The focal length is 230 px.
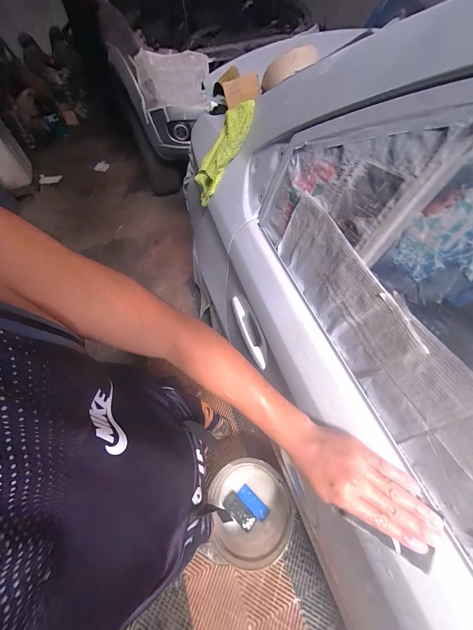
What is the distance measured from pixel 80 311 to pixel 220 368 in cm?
18.9

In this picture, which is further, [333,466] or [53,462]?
[333,466]

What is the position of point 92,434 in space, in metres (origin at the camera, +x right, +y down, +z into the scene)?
(-0.121, 0.100, 0.196)

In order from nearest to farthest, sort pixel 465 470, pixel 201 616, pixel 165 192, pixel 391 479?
1. pixel 465 470
2. pixel 391 479
3. pixel 201 616
4. pixel 165 192

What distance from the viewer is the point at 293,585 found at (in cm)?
91.5

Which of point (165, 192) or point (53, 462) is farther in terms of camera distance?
point (165, 192)

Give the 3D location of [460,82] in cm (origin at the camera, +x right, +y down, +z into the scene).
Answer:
(22.1, -23.0, 23.0)

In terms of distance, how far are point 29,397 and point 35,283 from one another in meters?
0.08

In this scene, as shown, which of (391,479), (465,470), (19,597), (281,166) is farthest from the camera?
(281,166)

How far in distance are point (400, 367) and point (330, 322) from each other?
0.402ft

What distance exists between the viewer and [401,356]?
0.29m

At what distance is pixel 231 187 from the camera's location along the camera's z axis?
0.66 m

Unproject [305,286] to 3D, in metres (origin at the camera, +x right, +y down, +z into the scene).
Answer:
(0.131, -0.055, 0.446)

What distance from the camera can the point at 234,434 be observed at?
122.7 cm

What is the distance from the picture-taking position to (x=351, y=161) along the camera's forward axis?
33.8 cm

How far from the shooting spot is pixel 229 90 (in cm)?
74.9

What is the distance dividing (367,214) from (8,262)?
38.8cm

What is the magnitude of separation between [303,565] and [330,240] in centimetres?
126.8

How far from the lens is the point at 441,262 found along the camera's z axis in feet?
0.83

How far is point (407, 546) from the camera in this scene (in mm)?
265

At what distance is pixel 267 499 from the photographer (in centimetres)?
100.5

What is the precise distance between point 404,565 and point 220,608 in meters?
1.06

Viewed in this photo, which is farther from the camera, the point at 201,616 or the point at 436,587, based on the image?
the point at 201,616
